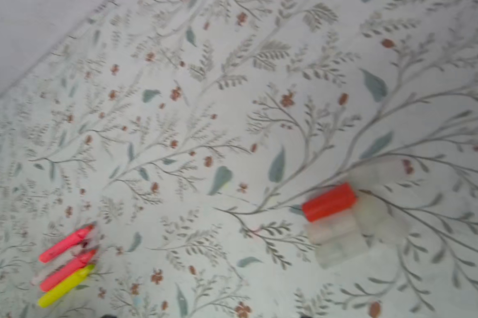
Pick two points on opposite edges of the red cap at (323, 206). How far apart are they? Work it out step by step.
True span: about 3.8 cm
Opposite edges: (305, 216), (353, 192)
Apparent span = sqrt((353 - 305)^2 + (216 - 192)^2) = 54 px
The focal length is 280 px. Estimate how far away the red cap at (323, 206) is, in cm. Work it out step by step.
Distance = focal length * true span / apparent span = 280 * 3.8 / 54 = 19.7 cm
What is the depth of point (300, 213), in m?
0.233
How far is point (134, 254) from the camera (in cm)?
32.8
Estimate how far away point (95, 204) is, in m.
0.386
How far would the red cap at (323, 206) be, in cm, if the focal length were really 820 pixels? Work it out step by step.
Distance = focal length * true span / apparent span = 820 * 3.8 / 54 = 57.7 cm
